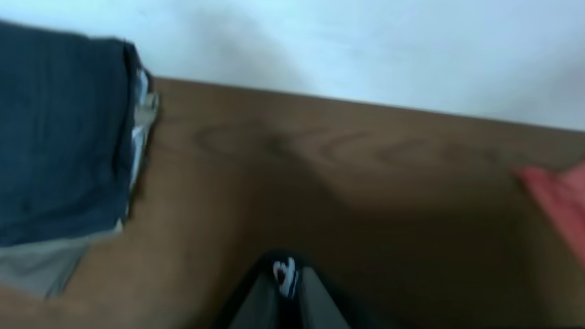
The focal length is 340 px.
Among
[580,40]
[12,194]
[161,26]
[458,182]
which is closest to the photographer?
[12,194]

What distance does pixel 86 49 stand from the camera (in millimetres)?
428

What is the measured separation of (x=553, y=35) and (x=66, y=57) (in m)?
0.644

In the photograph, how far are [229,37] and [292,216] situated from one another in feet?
0.880

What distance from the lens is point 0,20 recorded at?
0.411 metres

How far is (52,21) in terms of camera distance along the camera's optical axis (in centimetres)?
41.5

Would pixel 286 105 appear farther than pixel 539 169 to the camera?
No

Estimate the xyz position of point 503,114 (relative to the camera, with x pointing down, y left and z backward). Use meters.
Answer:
(-0.097, -0.409, -0.649)

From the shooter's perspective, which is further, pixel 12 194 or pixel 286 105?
pixel 286 105

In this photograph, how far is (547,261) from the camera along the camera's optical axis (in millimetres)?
584

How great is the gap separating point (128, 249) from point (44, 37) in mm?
290

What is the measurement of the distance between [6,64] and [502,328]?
77.9 cm

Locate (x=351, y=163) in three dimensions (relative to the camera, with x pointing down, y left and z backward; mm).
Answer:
(-1, -98, -563)

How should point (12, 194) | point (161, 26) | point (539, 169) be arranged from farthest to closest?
point (539, 169), point (161, 26), point (12, 194)

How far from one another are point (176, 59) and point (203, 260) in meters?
0.289

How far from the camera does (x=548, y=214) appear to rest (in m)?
0.623

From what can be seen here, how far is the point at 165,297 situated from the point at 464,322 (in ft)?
1.434

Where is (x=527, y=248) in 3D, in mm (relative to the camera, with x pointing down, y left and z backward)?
(147, -413, -585)

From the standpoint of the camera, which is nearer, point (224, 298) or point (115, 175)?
point (115, 175)

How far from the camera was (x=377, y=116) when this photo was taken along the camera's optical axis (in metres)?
0.615

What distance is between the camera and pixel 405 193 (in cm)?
56.7

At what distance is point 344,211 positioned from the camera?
20.78 inches

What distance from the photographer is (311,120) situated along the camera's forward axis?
577mm
